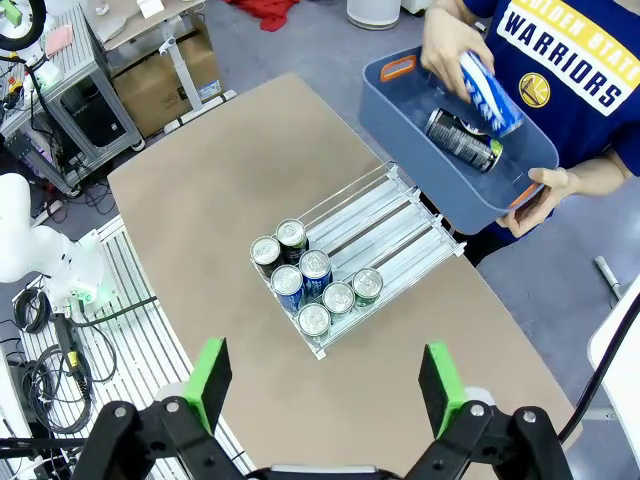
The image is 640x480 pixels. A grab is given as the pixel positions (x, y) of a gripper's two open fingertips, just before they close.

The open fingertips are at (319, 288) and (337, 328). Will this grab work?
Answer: Yes

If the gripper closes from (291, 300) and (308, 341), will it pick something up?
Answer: No

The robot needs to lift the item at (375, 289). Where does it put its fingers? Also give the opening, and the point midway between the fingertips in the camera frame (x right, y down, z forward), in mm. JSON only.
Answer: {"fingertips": [[320, 289], [357, 314]], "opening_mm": 76, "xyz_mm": [33, 89, 594]}

